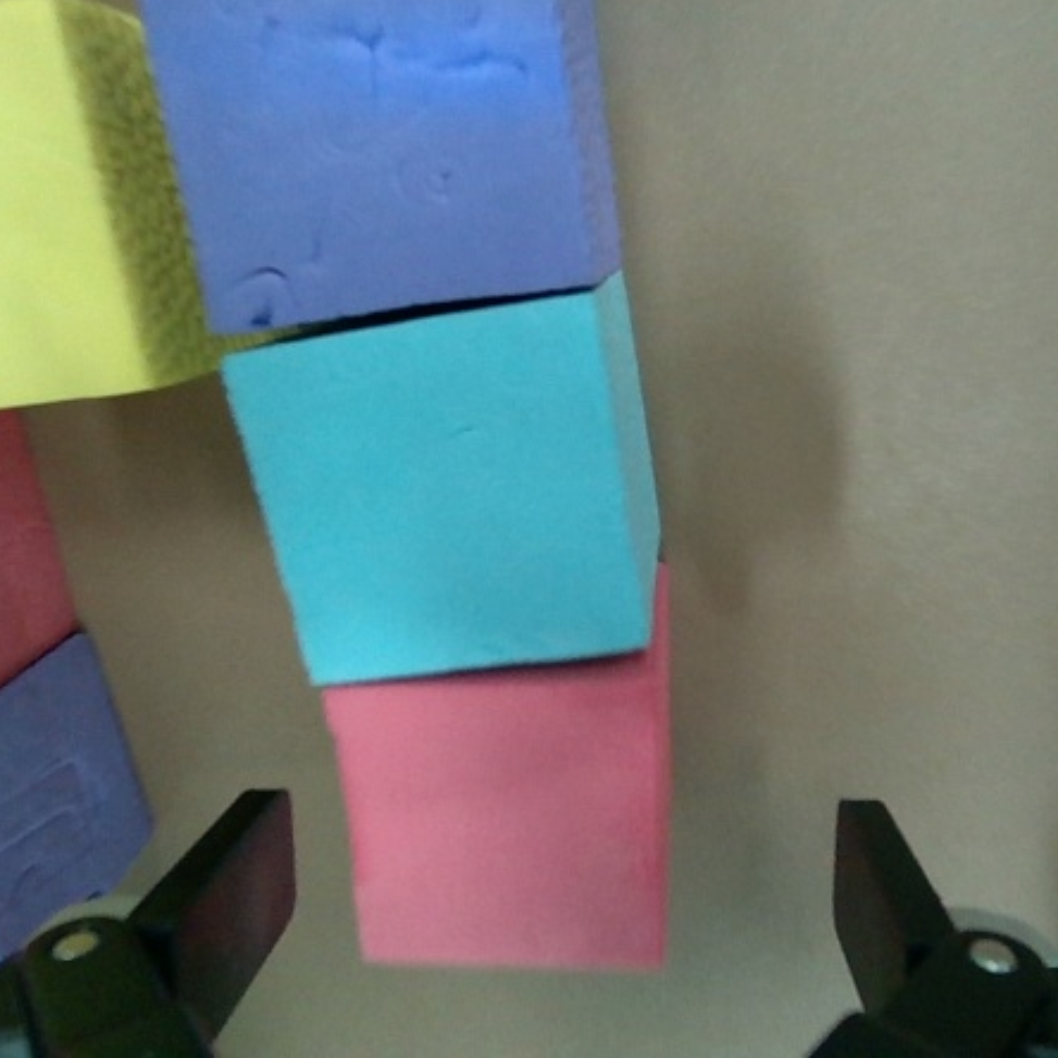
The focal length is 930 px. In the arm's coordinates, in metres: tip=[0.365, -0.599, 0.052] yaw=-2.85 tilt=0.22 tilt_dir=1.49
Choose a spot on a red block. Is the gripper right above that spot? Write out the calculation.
Red block: at (508, 789)
Where the gripper would land: (566, 845)
Offset right in the picture ≈ -0.010 m
Offset up in the picture ≈ 0.011 m
Picture right, in the arm's axes = (cos(yaw), sin(yaw)) = (cos(-2.85), sin(-2.85)) = (-0.958, -0.287)
Picture up, in the arm's axes = (-sin(yaw), cos(yaw)) = (0.287, -0.958)
Move = offset right * picture right + offset up * picture up = -0.010 * (-0.958, -0.287) + 0.011 * (0.287, -0.958) = (0.013, -0.008) m
New position = tip + move = (0.365, -0.599) + (0.013, -0.008) = (0.378, -0.607) m
Distance to move = sqrt(0.013^2 + (-0.008)^2) = 0.015 m
Lined up (within 0.02 m)? 0.015 < 0.02, so yes
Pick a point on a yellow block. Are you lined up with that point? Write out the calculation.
Yellow block: at (22, 234)
Where the gripper would land: (566, 845)
Offset right in the picture ≈ -0.082 m
Offset up in the picture ≈ 0.106 m
Picture right, in the arm's axes = (cos(yaw), sin(yaw)) = (cos(-2.85), sin(-2.85)) = (-0.958, -0.287)
Picture up, in the arm's axes = (-sin(yaw), cos(yaw)) = (0.287, -0.958)
Move = offset right * picture right + offset up * picture up = -0.082 * (-0.958, -0.287) + 0.106 * (0.287, -0.958) = (0.109, -0.078) m
New position = tip + move = (0.365, -0.599) + (0.109, -0.078) = (0.474, -0.677) m
Distance to move = sqrt(0.109^2 + (-0.078)^2) = 0.134 m
Lined up (within 0.02 m)? 0.134 >= 0.02, so no
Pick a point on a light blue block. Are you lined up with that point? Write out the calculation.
Light blue block: at (456, 475)
Where the gripper would land: (566, 845)
Offset right in the picture ≈ -0.015 m
Offset up in the picture ≈ 0.068 m
Picture right, in the arm's axes = (cos(yaw), sin(yaw)) = (cos(-2.85), sin(-2.85)) = (-0.958, -0.287)
Picture up, in the arm's axes = (-sin(yaw), cos(yaw)) = (0.287, -0.958)
Move = offset right * picture right + offset up * picture up = -0.015 * (-0.958, -0.287) + 0.068 * (0.287, -0.958) = (0.034, -0.061) m
New position = tip + move = (0.365, -0.599) + (0.034, -0.061) = (0.399, -0.660) m
Distance to move = sqrt(0.034^2 + (-0.061)^2) = 0.070 m
Lined up (within 0.02 m)? 0.070 >= 0.02, so no
